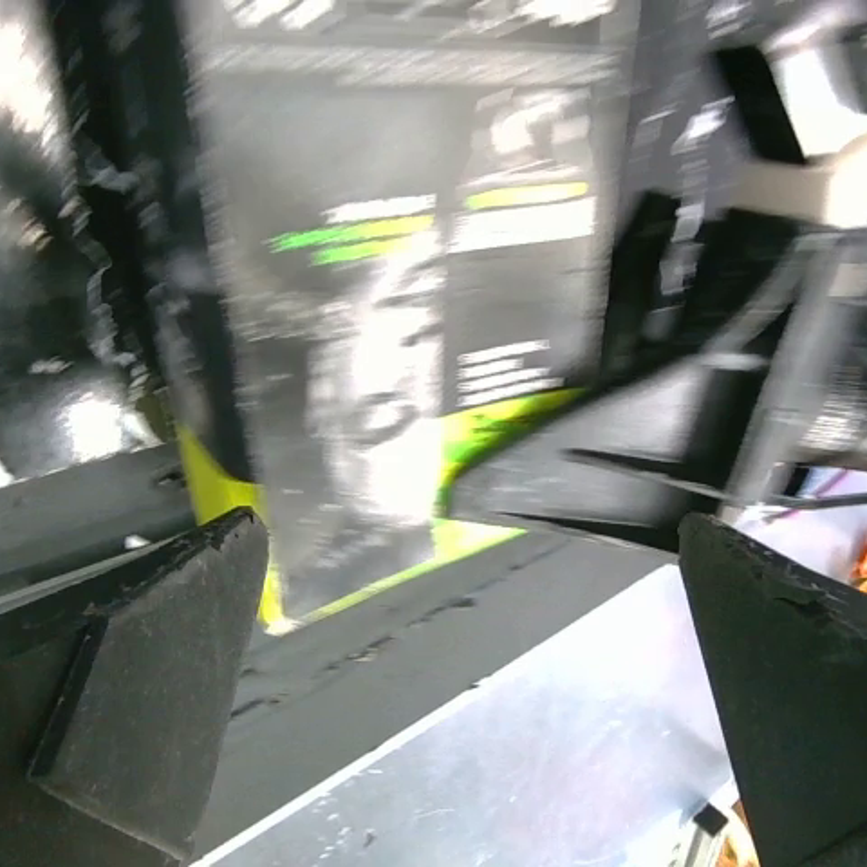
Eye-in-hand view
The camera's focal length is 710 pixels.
Which way to the black cardboard razor box at pixel x=378, y=190 from the tool tip, left or right? -> Left.
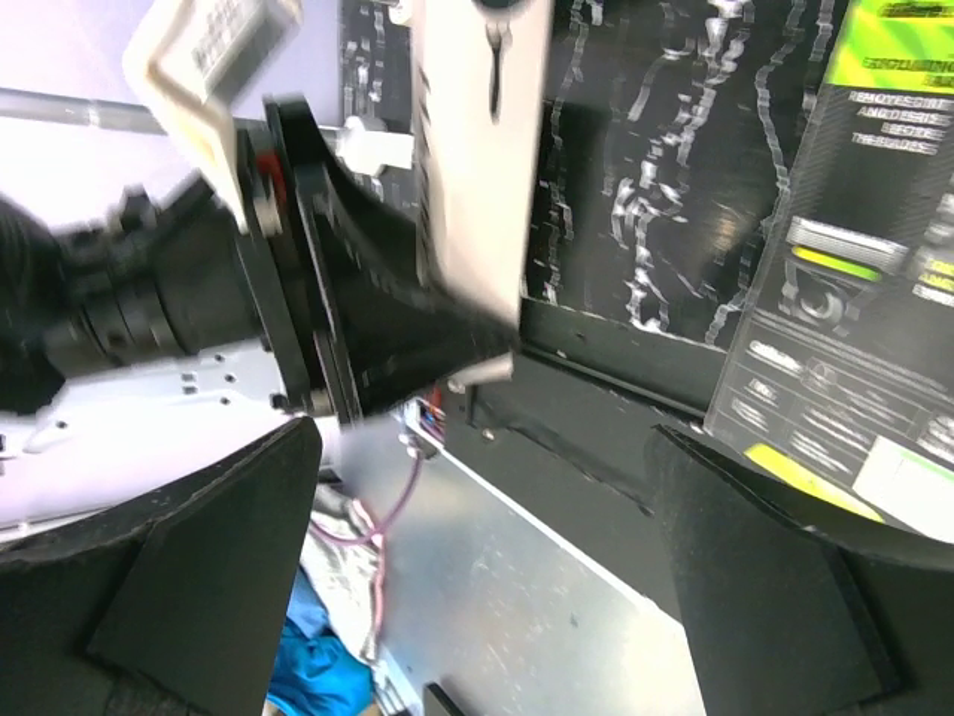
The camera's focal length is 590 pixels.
Which way to the box at pixel x=836, y=391 from the tool tip, left or right? -> Right.
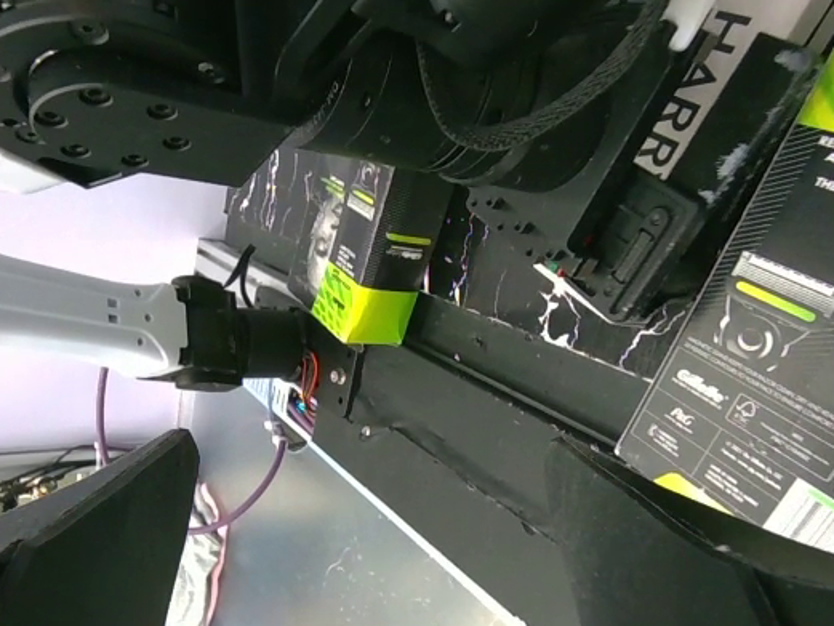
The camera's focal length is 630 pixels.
Which way to the box at pixel x=754, y=421 from the tool tip, left or right? -> Right.
